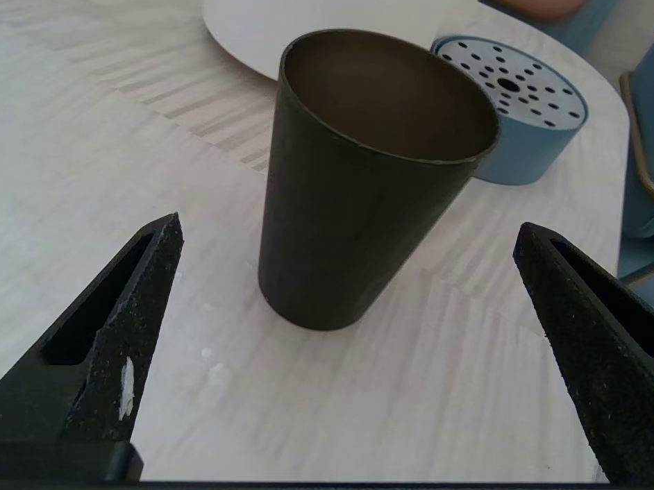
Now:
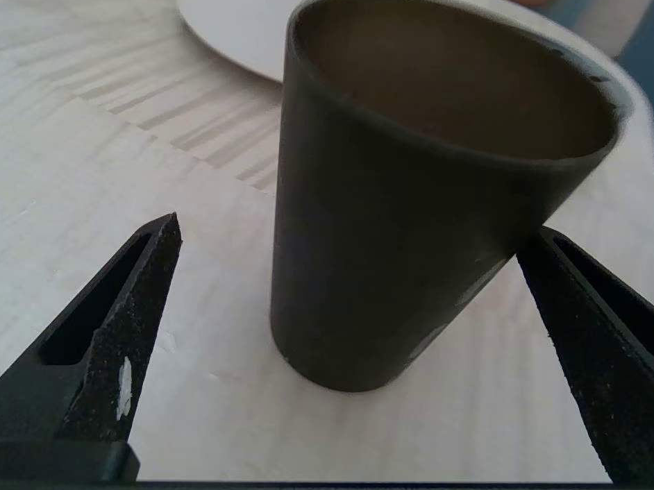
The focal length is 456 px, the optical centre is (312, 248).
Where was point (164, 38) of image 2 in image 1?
[190, 43]
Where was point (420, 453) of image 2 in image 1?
[361, 374]
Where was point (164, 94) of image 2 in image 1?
[187, 90]
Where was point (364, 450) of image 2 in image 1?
[317, 367]
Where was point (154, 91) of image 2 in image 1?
[179, 87]
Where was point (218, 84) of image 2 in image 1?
[233, 83]
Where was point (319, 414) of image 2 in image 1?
[285, 338]
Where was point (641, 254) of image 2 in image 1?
[589, 244]
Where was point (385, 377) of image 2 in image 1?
[338, 314]
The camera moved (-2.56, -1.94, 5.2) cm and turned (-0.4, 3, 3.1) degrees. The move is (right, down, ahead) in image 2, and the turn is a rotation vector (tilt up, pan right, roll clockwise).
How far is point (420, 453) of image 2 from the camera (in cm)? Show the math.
Same point in image 1: (361, 374)
Lens distortion: small
Corrected for the turn = (361, 374) rotated by (0.4, -3, -3.1) degrees = (344, 368)
Disparity in y = 368 - 453 = -85 px
Pixels from centre = 368 - 248 = 120 px
Depth = (focal length * move down - pixels from centre * move ahead) / disparity = (456 * (-1.94) - 120 * 5.2) / (-85) = (-884.64 - 624) / (-85) = -1508.64 / (-85) = 17.7 cm
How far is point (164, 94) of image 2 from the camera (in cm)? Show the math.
Same point in image 1: (187, 90)
Lens distortion: small
Corrected for the turn = (187, 90) rotated by (0.4, -3, -3.1) degrees = (152, 92)
Disparity in x = 152 - 164 = -12 px
Pixels from centre = 152 - 312 = -160 px
Depth = (focal length * move right - pixels from centre * move ahead) / disparity = (456 * (-2.56) - (-160) * 5.2) / (-12) = (-1167.36 - (-832)) / (-12) = -335.36 / (-12) = 27.9 cm
